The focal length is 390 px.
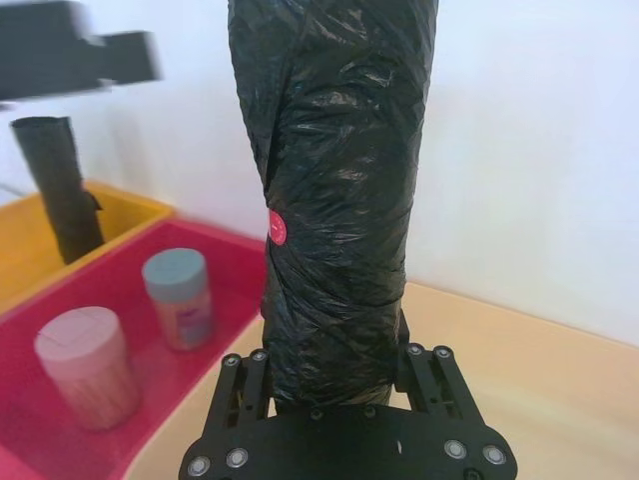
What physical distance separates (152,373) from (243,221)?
16.1 centimetres

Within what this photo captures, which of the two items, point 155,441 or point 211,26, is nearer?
point 155,441

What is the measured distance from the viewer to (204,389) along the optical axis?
238 millimetres

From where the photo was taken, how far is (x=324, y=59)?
3.17 inches

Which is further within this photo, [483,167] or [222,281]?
[222,281]

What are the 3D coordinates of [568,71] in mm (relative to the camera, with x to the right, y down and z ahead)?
(138, -94, 217)

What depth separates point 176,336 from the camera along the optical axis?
1.105ft

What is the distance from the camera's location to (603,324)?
27.6 centimetres

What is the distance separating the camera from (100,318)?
0.885ft

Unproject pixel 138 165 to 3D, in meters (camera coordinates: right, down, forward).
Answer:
(-0.204, -0.083, 0.435)

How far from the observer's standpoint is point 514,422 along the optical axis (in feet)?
0.972

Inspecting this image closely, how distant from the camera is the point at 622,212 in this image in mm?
238

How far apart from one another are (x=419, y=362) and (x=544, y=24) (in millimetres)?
197

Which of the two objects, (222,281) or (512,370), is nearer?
(512,370)

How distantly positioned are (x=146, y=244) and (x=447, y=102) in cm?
30.4

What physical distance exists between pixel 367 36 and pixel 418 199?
229 mm

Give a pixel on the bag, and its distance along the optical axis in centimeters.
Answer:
(338,200), 9.5 centimeters

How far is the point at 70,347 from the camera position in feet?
0.816
